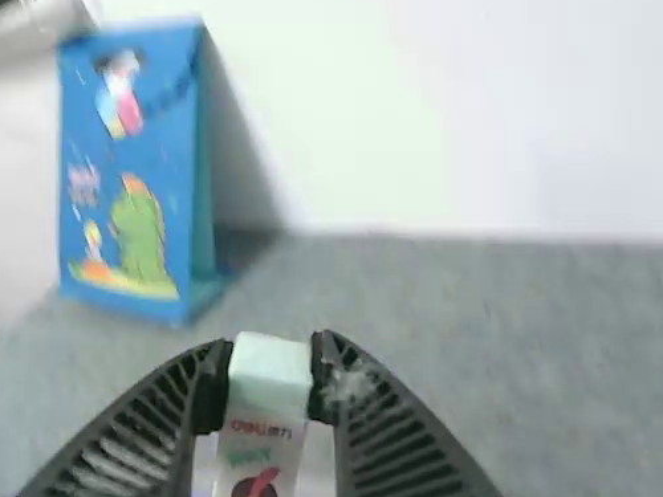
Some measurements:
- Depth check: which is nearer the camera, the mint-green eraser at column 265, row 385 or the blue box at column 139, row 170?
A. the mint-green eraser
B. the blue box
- A.
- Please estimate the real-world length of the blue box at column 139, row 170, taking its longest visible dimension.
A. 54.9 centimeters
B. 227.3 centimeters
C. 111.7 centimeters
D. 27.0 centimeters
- D.
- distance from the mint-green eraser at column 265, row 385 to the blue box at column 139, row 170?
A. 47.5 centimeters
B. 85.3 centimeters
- A.
